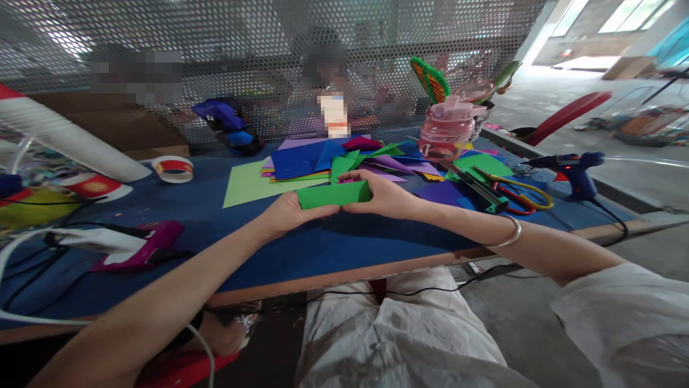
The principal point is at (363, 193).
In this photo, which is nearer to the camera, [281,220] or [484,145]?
[281,220]

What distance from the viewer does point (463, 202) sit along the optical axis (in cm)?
32.0

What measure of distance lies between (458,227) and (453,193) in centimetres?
15.0

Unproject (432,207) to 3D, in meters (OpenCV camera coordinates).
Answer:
(0.089, 0.024, 0.216)

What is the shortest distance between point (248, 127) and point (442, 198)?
590 mm

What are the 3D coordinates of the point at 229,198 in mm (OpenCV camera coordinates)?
(-298, 13, 373)

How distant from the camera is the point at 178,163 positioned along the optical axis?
415 mm

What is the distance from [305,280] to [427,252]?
18.0cm

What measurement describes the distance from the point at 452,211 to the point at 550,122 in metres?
1.25

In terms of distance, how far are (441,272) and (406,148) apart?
47.5 centimetres

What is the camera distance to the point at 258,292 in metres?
0.23

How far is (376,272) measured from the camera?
0.23 metres

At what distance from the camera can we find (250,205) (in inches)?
14.06

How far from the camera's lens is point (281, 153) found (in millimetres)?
513

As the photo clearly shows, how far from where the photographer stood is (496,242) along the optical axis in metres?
0.21

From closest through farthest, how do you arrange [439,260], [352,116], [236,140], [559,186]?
[439,260]
[559,186]
[236,140]
[352,116]

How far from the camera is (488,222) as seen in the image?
0.668ft

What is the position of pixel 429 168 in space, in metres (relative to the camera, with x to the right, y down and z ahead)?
(0.151, -0.077, 0.390)

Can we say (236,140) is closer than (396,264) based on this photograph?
No

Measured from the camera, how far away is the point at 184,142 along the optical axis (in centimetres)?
51.4

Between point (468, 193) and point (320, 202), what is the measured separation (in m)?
0.28

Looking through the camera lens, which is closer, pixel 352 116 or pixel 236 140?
pixel 236 140

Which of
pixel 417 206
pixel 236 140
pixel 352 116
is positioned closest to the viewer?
pixel 417 206
